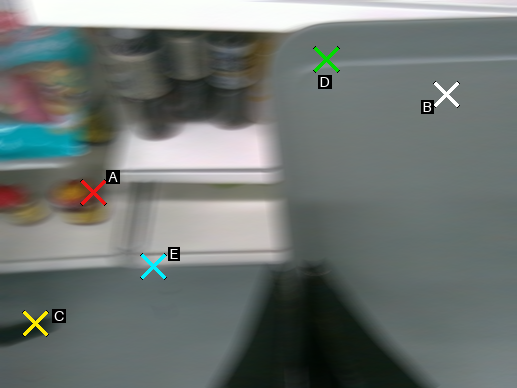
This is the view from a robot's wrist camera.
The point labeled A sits 76.3 cm from the camera.
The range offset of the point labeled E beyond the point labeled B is 74.3 cm.
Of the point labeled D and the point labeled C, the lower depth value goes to the point labeled D.
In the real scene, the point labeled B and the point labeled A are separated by 78.4 cm, point to point.
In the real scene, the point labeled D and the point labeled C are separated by 94.3 cm, point to point.
